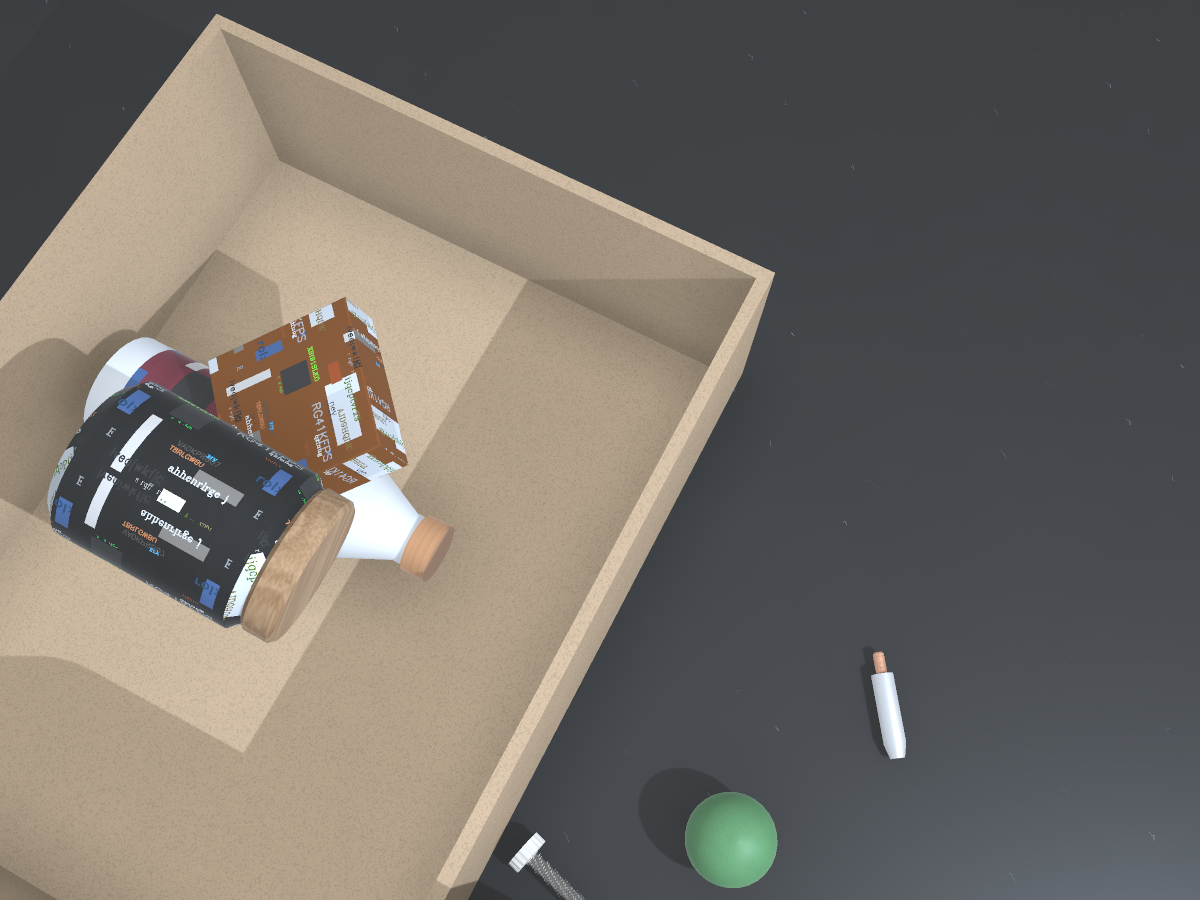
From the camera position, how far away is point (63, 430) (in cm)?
61.4

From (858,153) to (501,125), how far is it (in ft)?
0.689

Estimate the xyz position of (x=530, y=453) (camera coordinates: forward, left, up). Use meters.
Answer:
(0.636, 0.037, -0.002)

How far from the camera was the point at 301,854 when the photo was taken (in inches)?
22.48

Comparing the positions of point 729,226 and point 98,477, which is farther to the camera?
point 729,226

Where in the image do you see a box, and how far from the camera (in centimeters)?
(315, 396), 54.4 centimeters

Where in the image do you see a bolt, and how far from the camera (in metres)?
(542, 867), 0.561 metres

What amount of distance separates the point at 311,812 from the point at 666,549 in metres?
0.218

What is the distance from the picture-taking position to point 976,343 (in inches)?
26.06

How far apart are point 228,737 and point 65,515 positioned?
16.6cm

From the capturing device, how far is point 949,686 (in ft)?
1.976

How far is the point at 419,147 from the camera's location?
58.9 centimetres

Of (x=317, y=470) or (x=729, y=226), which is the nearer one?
(x=317, y=470)

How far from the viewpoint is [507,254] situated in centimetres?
65.1

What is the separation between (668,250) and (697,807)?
0.260 metres

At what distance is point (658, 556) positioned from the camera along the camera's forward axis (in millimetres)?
622

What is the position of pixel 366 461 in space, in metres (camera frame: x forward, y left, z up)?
(0.534, 0.104, -0.005)

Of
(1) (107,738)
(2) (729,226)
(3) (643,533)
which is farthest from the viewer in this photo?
(2) (729,226)

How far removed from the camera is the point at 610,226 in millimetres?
564
